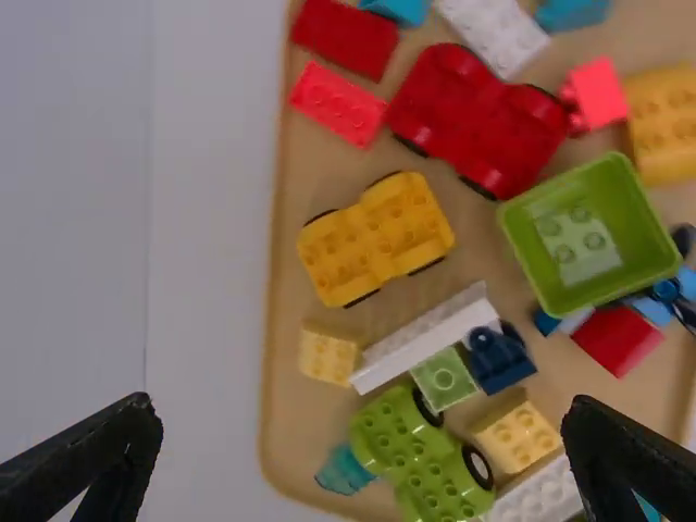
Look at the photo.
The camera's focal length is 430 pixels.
The jaws are nearer to one of the pale yellow block at [327, 353] and the yellow-orange block at [663, 121], namely the pale yellow block.
In the photo, the green open box at [587, 233] is found to the right of the gripper.
The Euclidean distance from the gripper fingertips to the white long block at [424, 336] is 151mm.
